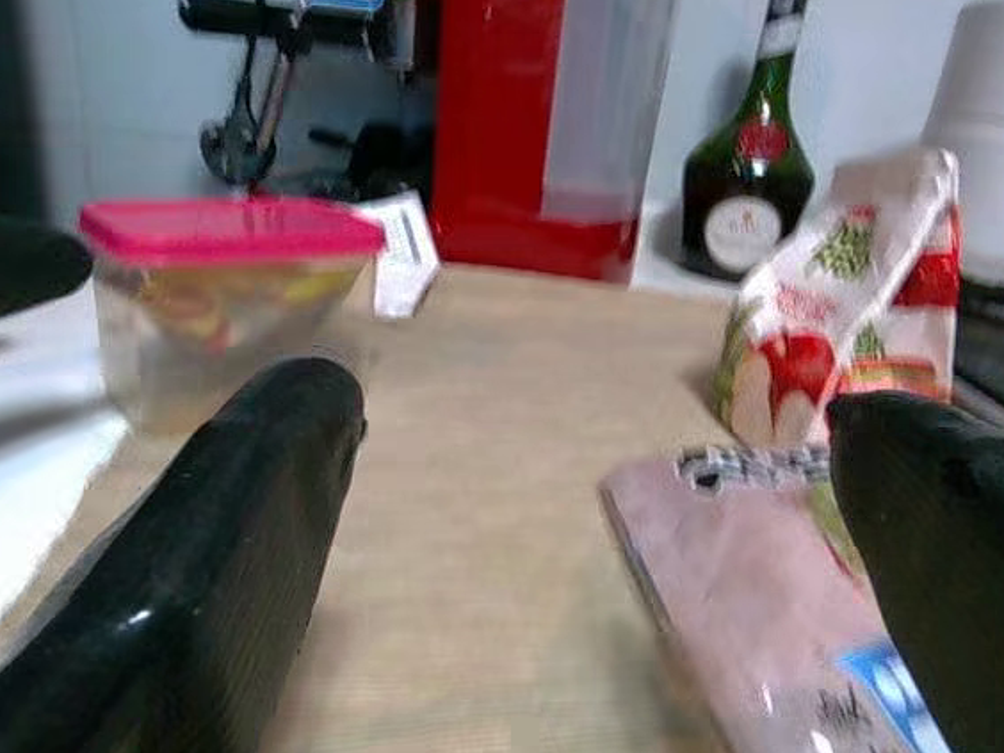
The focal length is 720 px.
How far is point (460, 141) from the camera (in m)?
0.432
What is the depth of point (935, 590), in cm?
7.6
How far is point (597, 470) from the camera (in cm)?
25.3
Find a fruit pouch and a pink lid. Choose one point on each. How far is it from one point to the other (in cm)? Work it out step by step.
Fruit pouch: at (850, 307), depth ≈ 26.1 cm
Pink lid: at (157, 232), depth ≈ 22.0 cm
Gap across the image ≈ 23.1 cm
Depth gap = 26.1 − 22.0 = 4.1 cm
Distance = √(gap across the image² + depth gap²) = √(23.1² + 4.1²) = 23.5 cm
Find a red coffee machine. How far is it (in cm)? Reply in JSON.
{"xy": [536, 18], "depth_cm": 41.1}
